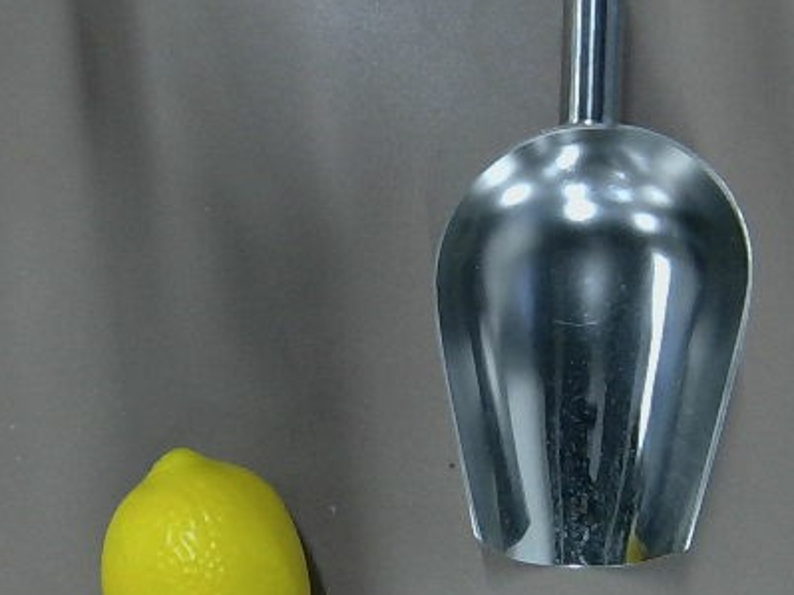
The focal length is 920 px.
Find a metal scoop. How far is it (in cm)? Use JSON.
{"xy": [592, 279], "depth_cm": 28.6}
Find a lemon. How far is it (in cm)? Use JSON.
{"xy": [207, 588], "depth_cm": 27.5}
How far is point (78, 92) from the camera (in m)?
0.349
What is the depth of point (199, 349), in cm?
34.2
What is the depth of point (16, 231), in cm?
35.1
